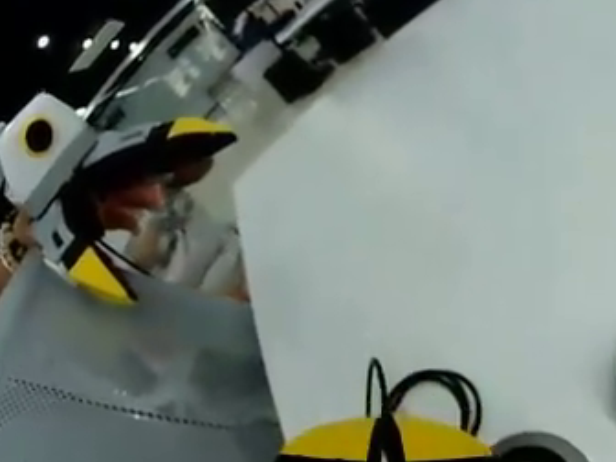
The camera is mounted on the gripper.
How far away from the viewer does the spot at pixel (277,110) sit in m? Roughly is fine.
3.80 m
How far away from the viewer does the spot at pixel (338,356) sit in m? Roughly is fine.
0.20 m
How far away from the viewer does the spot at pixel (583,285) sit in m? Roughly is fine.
0.13 m
